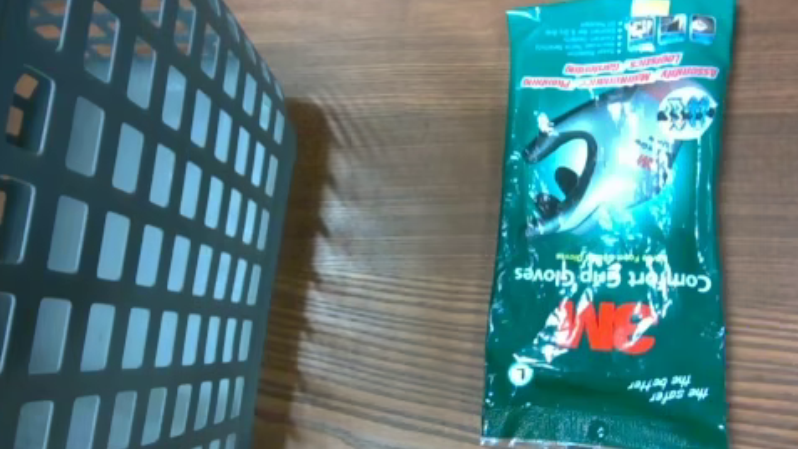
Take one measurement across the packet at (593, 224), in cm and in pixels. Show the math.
Actual size ≈ 12.9 cm
Opposite edges: (500, 223), (716, 226)
Size in pixels = √((716 - 500)² + (226 - 223)²) = 216 px
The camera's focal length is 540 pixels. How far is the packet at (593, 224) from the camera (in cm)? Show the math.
Distance = focal length × actual size / size in pixels = 540 × 12.9 / 216 = 32.2 cm
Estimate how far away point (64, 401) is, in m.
0.197
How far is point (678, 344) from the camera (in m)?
0.320
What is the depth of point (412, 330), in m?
0.378
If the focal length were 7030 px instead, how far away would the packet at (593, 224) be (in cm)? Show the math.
Distance = focal length × actual size / size in pixels = 7030 × 12.9 / 216 = 419.8 cm
